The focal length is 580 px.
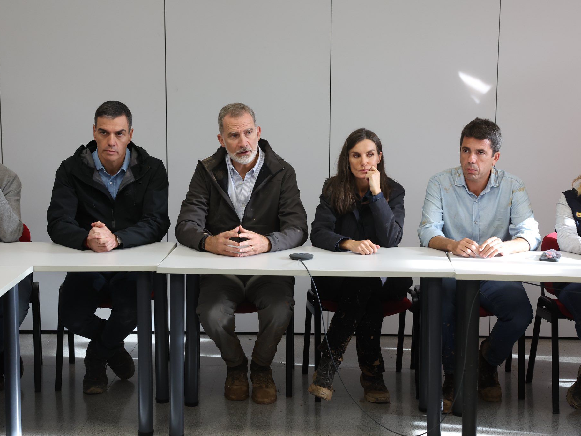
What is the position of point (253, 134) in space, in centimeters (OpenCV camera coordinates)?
(-19, -42, 291)

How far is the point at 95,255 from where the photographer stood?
256cm

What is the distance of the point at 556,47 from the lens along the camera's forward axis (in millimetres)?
3735

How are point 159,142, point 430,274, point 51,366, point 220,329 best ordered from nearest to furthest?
point 430,274
point 220,329
point 51,366
point 159,142

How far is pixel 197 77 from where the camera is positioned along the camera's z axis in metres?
3.82

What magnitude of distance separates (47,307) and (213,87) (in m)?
1.89

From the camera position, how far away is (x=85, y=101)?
151 inches

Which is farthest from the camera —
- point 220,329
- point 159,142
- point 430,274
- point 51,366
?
point 159,142

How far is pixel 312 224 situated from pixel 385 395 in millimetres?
913

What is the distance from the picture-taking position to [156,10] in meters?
3.77

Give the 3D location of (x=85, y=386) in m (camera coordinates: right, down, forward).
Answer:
(-1.04, 0.85, 2.91)

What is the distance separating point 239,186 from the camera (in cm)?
300

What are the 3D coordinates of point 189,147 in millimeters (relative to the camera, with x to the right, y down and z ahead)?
(-684, -477, 3885)

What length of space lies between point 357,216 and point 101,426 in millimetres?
1553

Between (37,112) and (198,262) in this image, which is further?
(37,112)

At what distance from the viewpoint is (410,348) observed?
12.1ft

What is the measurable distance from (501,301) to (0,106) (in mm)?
3318

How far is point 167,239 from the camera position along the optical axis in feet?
13.1

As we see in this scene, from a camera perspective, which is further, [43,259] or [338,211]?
[338,211]

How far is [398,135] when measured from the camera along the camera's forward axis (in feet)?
12.6

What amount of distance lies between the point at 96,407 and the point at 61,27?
244 centimetres

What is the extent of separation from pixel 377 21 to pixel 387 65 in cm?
29

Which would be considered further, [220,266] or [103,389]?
[103,389]
